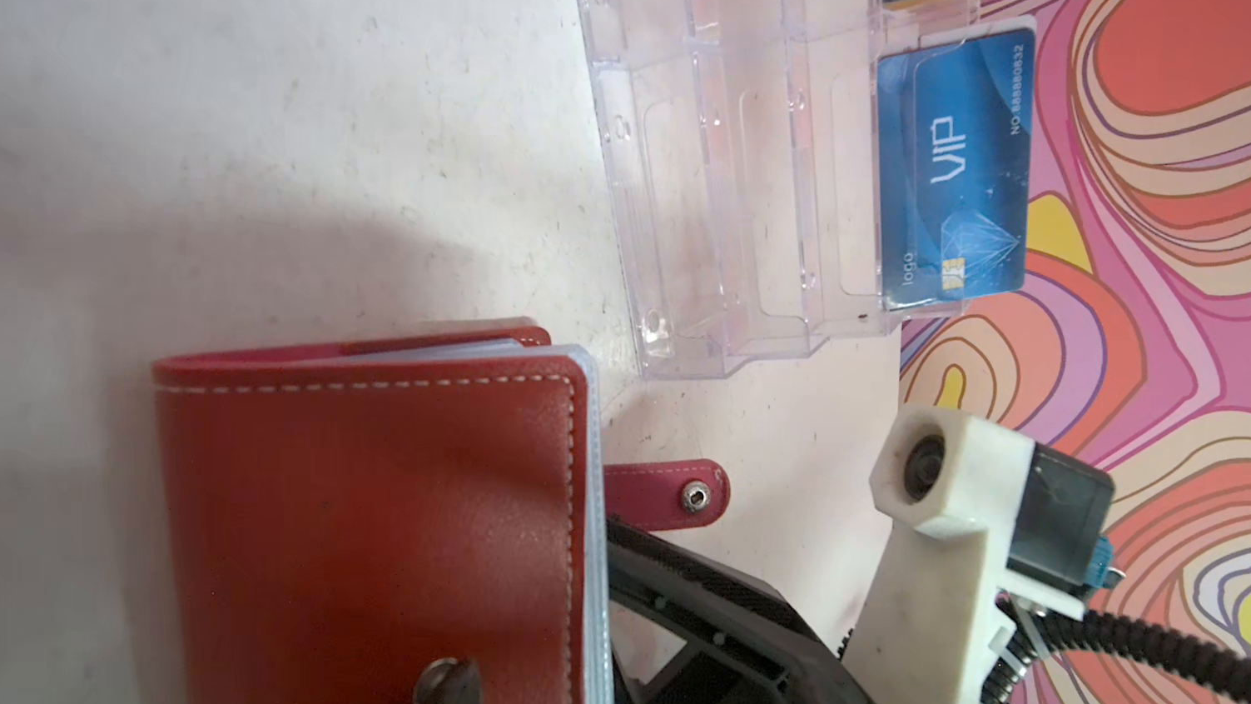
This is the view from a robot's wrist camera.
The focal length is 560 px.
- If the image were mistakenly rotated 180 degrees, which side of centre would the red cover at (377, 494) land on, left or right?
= right
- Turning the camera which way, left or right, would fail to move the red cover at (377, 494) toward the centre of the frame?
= right
